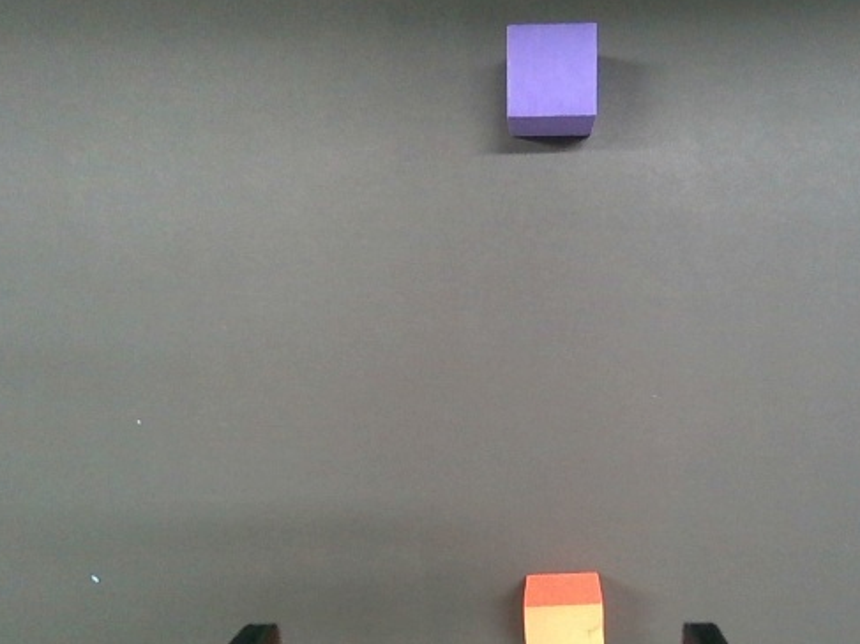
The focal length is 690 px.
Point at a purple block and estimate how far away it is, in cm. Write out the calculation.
Position in the image: (553, 59)
Edge pixels: (507, 80), (595, 80)
Apparent span = 595 - 507 = 88 px
Physical span: about 6.1 cm
Depth = focal length * physical span / apparent span = 690 * 6.1 / 88 = 47.8 cm
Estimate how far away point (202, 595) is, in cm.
59.2
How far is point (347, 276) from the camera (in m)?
0.545
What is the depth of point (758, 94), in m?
0.510
